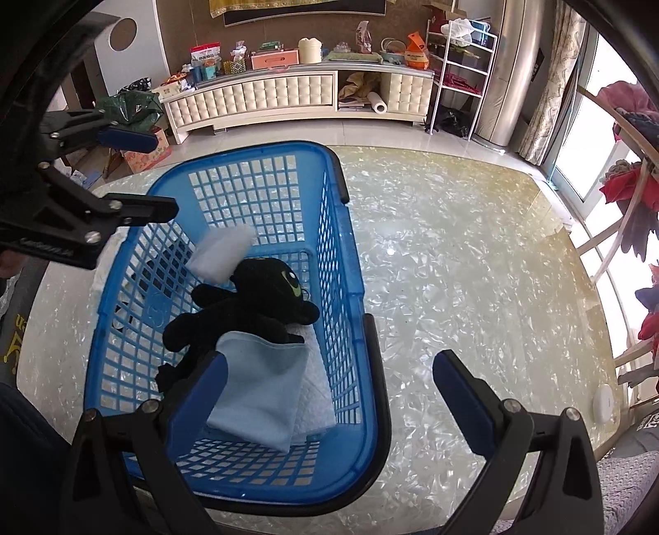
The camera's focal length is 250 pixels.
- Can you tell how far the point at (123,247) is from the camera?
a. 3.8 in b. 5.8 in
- b
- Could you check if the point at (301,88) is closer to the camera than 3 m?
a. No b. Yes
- b
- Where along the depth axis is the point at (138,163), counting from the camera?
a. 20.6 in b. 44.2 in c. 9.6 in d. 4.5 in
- b
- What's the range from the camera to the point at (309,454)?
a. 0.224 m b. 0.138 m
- b
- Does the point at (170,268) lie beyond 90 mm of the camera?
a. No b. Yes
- b
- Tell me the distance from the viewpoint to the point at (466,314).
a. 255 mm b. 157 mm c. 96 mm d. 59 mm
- a
